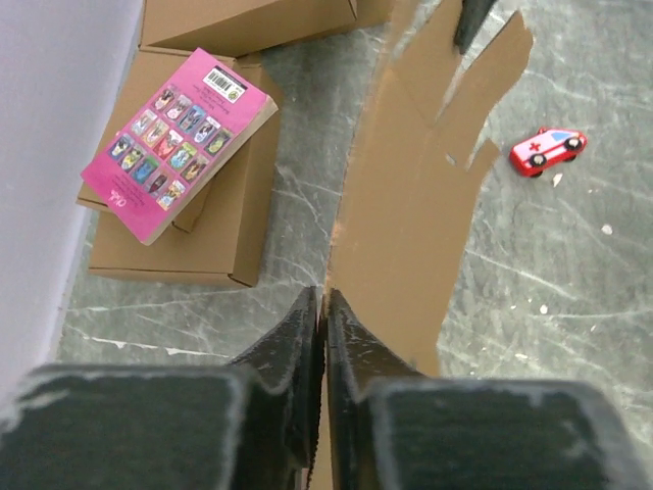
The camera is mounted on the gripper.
Along the camera's viewing axis, the spot at pixel <454, 280> is 421 mm out.
The spot at pixel <570, 178> has a depth from the camera of 427 mm.
In this image, the depth of the spot at pixel <256, 40> is roughly 474 mm.
The spot at pixel <256, 40> and the spot at pixel <570, 178> sit about 390 mm from each other.
The camera is separated from the spot at pixel <100, 225> by 465 mm.
Comparing the spot at pixel <179, 227> and the spot at pixel <260, 57>, the more distant object is the spot at pixel <260, 57>.
